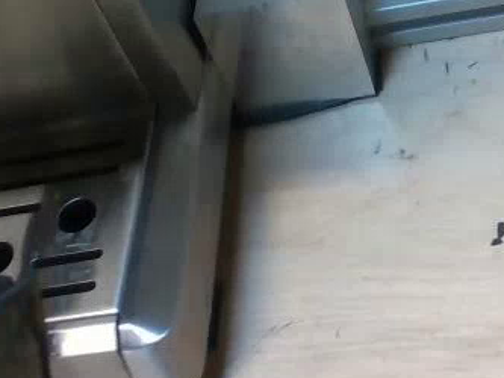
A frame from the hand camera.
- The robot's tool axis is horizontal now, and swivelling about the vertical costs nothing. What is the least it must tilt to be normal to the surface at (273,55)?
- 1 deg.
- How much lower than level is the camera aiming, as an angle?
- 49 deg.
